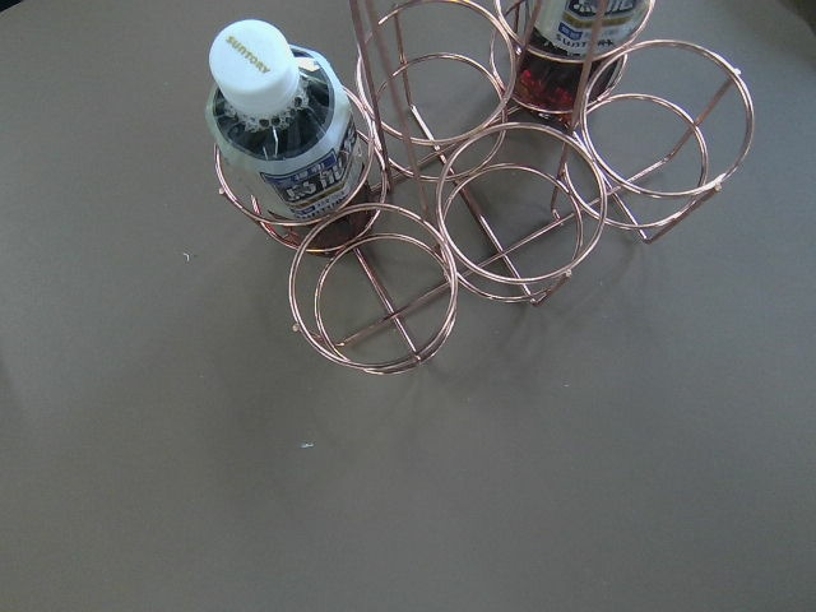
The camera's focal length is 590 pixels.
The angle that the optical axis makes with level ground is 80°.
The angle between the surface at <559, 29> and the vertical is 3°.
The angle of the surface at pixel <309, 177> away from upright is 1°.
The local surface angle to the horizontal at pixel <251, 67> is 11°.
